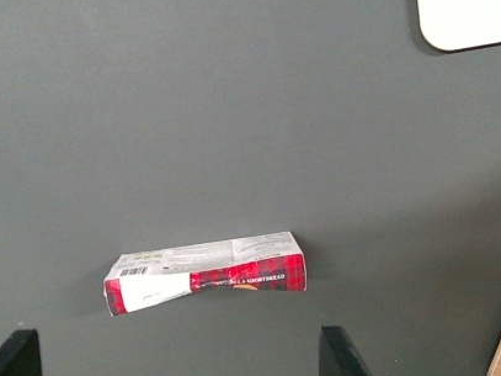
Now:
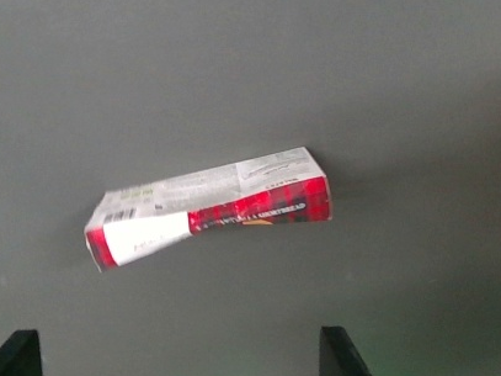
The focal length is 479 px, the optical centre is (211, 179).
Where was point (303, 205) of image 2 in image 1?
[283, 275]
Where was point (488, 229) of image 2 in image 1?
[443, 317]
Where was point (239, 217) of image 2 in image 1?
[231, 281]
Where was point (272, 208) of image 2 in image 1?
[258, 276]
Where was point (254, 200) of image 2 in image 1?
[244, 268]
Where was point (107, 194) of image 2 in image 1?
[123, 255]
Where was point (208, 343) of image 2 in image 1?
out of view
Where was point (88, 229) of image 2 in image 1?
[106, 280]
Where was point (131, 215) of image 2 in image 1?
[143, 271]
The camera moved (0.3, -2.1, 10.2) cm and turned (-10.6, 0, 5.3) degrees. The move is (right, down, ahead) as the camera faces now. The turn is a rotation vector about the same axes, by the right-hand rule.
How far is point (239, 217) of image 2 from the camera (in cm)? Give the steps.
Same point in image 1: (231, 281)
Lens distortion: small
Without the rotation = (231, 281) rotated by (10.6, 0, -5.3) degrees = (236, 189)
Shift in y = 189 - 217 = -28 px
Pixels from centre = 189 - 179 = 10 px
Depth = (focal length * move down - pixels from centre * move ahead) / shift = (479 * (-2.1) - 10 * 10.2) / (-28) = (-1005.9 - 102) / (-28) = -1107.9 / (-28) = 39.6 cm
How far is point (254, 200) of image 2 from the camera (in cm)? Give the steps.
Same point in image 1: (244, 268)
Lens distortion: small
Without the rotation = (244, 268) rotated by (10.6, 0, -5.3) degrees = (247, 175)
Shift in y = 175 - 200 = -25 px
Pixels from centre = 175 - 179 = -4 px
Depth = (focal length * move down - pixels from centre * move ahead) / shift = (479 * (-2.1) - (-4) * 10.2) / (-25) = (-1005.9 - (-40.8)) / (-25) = -965.1 / (-25) = 38.6 cm
